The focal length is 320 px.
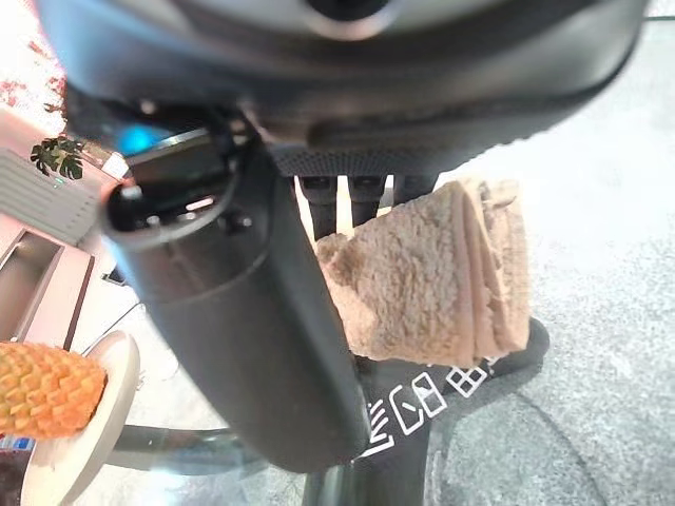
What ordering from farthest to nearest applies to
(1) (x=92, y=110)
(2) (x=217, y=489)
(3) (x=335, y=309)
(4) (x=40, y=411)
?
(2) (x=217, y=489) → (4) (x=40, y=411) → (3) (x=335, y=309) → (1) (x=92, y=110)

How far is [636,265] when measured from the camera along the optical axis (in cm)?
42.1

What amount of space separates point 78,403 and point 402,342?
40.2 cm

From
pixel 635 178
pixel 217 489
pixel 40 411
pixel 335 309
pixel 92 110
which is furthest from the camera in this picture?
pixel 217 489

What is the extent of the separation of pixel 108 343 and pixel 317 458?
412 mm

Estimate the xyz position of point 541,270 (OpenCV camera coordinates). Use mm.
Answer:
(319, 16, 493)

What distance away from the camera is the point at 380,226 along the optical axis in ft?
0.405

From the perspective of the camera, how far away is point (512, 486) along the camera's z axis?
1.260 ft

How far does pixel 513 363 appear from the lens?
1.468 ft

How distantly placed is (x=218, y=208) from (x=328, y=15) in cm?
3.2

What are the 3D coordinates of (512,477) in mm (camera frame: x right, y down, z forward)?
(217, 266, 388)

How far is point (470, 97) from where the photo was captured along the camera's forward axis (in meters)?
0.049

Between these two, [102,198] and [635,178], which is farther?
[635,178]

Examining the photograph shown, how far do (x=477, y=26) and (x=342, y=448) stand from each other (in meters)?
0.108

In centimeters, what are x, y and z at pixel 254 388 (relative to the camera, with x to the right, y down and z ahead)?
(-1.9, 3.0, 7.5)

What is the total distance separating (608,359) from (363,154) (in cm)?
48.7

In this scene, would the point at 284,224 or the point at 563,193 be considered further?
the point at 563,193

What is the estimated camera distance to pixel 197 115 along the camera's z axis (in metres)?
0.056

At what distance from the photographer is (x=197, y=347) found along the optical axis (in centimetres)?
6.7

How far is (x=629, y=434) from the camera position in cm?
34.5

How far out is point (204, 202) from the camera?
0.060 metres

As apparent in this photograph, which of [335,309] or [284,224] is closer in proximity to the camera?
[284,224]

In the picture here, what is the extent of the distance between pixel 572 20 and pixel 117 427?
42.4 cm
